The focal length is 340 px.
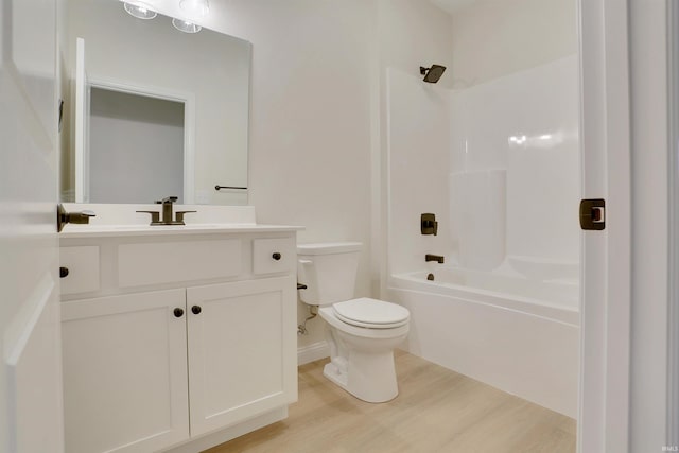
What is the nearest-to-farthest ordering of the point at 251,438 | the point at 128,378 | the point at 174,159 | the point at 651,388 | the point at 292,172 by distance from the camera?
the point at 651,388
the point at 128,378
the point at 251,438
the point at 174,159
the point at 292,172

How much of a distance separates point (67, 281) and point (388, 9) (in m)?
2.64

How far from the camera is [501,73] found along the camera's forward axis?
271 cm

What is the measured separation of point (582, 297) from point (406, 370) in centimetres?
170

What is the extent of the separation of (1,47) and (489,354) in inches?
85.5

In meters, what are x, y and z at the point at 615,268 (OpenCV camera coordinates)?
(0.43, 0.07, 0.53)

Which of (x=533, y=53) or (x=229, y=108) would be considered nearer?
(x=229, y=108)

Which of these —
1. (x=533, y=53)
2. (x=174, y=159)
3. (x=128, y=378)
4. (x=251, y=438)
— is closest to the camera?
(x=128, y=378)

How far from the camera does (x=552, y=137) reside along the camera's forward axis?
2.39m

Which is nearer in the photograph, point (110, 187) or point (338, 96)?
point (110, 187)

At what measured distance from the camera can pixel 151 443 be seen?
1.17 m

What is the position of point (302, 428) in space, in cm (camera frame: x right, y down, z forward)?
(-17, 92, 154)

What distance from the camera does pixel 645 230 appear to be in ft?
1.63

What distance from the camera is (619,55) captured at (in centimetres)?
52

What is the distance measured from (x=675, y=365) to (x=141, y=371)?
1.37 m

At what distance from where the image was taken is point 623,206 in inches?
20.4

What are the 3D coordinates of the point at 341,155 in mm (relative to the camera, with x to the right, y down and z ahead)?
(11, -501, 2375)

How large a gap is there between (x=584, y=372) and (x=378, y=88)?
2297 millimetres

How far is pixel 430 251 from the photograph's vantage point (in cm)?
275

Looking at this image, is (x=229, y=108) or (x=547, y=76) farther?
(x=547, y=76)

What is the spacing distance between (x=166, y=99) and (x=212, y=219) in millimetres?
655

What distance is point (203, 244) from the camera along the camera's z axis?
1.28m

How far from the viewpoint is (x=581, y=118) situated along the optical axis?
59 centimetres
